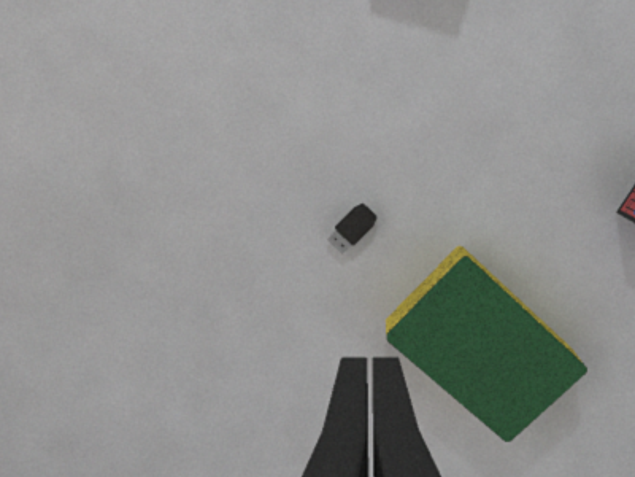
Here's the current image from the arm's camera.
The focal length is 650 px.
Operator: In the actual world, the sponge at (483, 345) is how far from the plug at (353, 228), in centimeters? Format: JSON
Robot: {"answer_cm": 11.2}
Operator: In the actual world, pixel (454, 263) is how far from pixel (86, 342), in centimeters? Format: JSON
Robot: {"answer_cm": 25.7}
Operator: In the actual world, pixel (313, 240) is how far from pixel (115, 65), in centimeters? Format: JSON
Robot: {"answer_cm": 15.8}
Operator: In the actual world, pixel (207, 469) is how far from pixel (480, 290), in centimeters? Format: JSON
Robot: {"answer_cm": 24.3}
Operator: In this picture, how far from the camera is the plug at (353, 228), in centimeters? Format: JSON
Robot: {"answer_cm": 41.5}
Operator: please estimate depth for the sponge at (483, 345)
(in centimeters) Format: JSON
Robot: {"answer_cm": 40.2}
